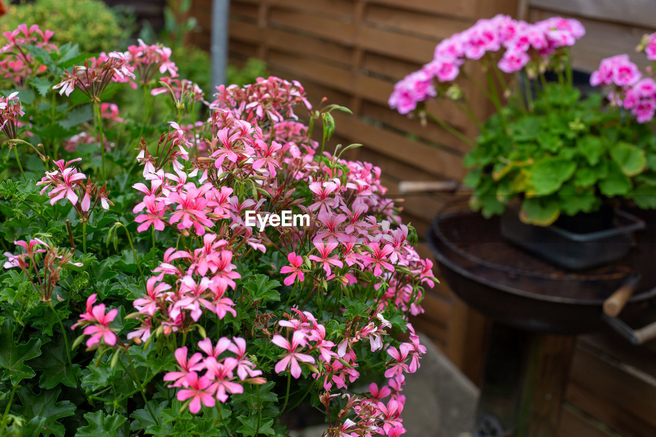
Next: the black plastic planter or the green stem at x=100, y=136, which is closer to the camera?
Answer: the green stem
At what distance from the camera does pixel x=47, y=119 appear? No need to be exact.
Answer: 46 inches
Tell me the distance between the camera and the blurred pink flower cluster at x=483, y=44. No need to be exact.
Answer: 63 inches
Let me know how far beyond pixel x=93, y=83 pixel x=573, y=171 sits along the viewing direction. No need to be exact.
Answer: 20 inches
